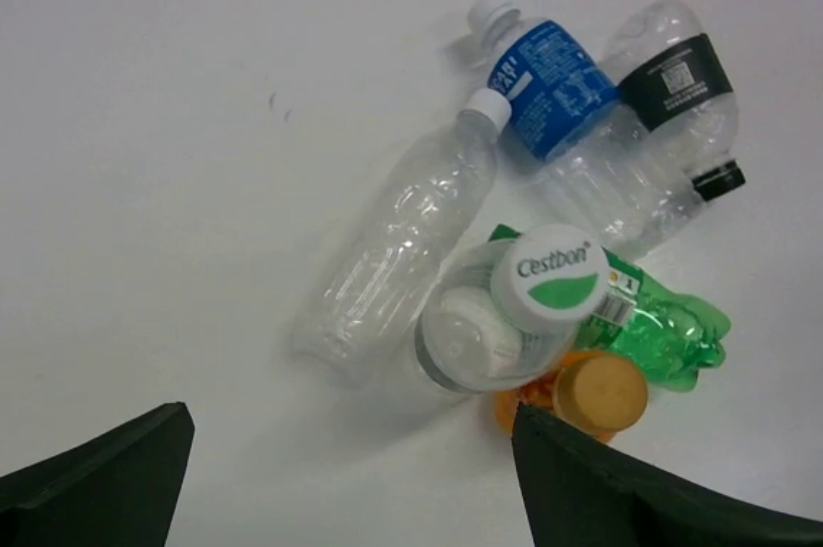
### Suppose someone pokes the green bottle at (669, 331) so it slides right in the picture; does it go toward the centre or away from the centre of the frame?
(A) away from the centre
(B) toward the centre
A

### When painting this scene from back to front, would the green-and-white cap at (549, 279) be painted after the green bottle at (669, 331)?
(A) no
(B) yes
B

### Which way, right or left, is the correct direction to pan the camera to centre the green bottle at (669, 331)?
(A) right
(B) left
A

### Suppose a hand presses on the camera-view left side of the orange bottle at (594, 392) and shoves it sideways; will the orange bottle at (594, 392) go toward the gripper or away from the gripper?
(A) toward the gripper
(B) away from the gripper
B

### In a 1x2 grid whose cells are indexed by decreasing x, which cell contains the green-and-white cap at (549, 279), column 1 or column 0?
(A) column 1
(B) column 0
B

### Scanning the photo bottom row first and moving up, which gets encountered later, the green-and-white cap at (549, 279) or the orange bottle at (594, 392)?
(A) the orange bottle
(B) the green-and-white cap
B

